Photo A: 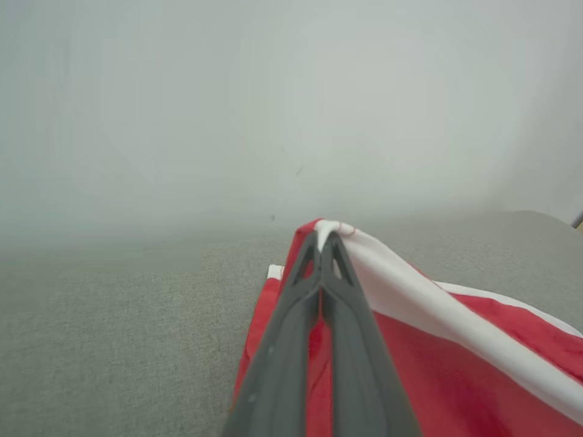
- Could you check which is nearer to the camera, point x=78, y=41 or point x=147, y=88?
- Point x=78, y=41
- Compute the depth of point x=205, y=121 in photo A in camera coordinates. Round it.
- 35 cm
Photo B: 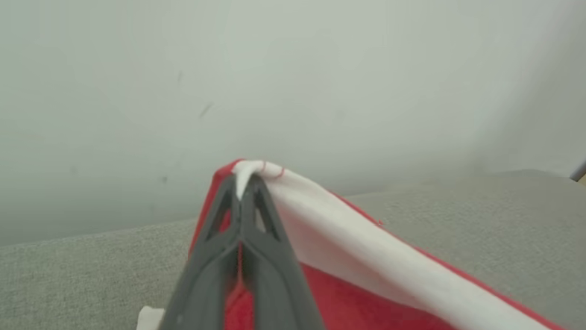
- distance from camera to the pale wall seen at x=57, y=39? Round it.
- 21 cm
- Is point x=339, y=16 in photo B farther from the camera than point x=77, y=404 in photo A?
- Yep
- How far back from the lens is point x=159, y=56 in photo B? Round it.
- 26 cm
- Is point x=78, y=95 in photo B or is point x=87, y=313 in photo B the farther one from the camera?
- Point x=78, y=95 in photo B
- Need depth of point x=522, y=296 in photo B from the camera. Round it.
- 28 cm
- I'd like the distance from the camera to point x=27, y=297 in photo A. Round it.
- 23 cm
